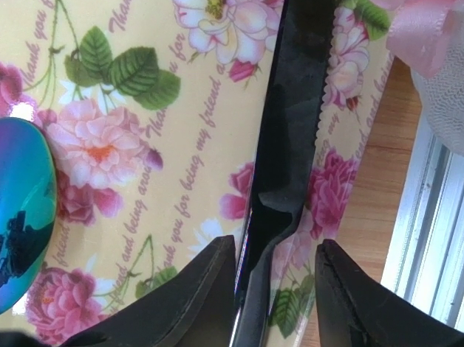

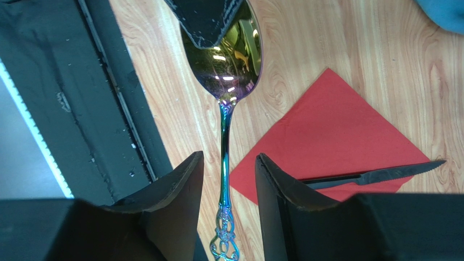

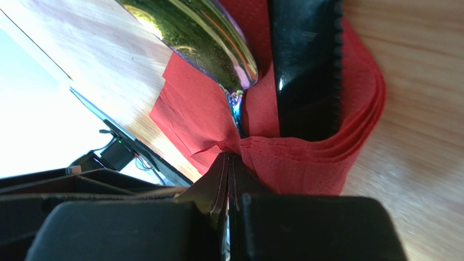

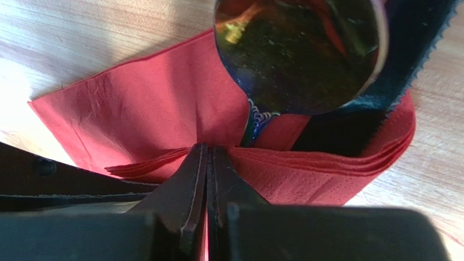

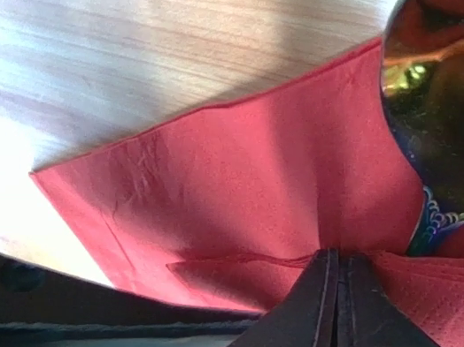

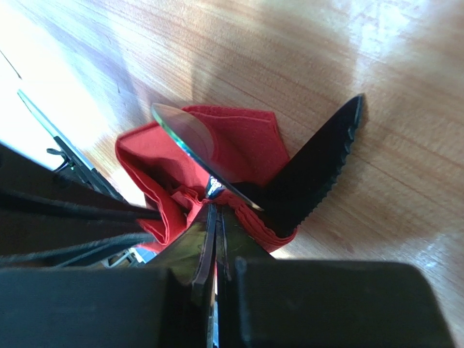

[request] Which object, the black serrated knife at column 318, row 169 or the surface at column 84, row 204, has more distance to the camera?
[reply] the surface at column 84, row 204
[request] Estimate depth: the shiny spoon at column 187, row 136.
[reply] roughly 102 mm
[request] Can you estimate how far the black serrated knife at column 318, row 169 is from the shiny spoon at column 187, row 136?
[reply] roughly 44 mm
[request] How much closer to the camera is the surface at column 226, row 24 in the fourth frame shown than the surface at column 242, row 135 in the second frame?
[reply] 214 mm
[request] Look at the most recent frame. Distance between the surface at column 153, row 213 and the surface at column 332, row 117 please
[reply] roughly 136 mm
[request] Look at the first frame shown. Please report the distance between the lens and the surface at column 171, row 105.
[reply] roughly 164 mm
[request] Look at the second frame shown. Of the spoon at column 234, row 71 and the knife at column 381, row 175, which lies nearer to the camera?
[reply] the spoon
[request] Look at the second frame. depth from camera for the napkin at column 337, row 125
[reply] roughly 305 mm
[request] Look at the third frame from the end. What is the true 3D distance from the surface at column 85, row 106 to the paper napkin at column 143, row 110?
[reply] roughly 41 mm
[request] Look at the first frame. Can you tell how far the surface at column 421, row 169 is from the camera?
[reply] roughly 170 mm
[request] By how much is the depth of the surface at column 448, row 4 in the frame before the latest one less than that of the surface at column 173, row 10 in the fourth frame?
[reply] 23 mm
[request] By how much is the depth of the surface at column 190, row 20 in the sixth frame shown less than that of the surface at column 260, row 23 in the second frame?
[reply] 191 mm
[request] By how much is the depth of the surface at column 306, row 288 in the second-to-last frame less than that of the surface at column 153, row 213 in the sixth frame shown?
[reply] 67 mm
